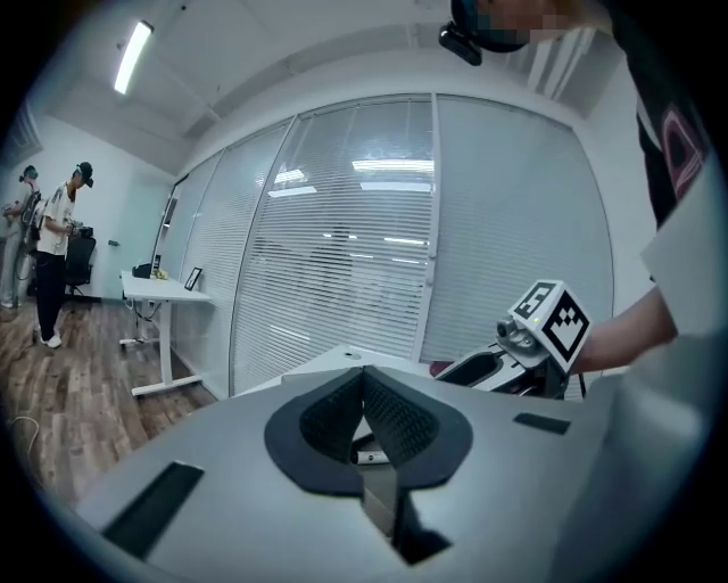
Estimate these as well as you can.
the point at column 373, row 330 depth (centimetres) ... 71.6
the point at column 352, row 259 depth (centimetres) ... 77.7
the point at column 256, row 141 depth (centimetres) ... 118.2
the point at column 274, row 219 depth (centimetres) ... 95.1
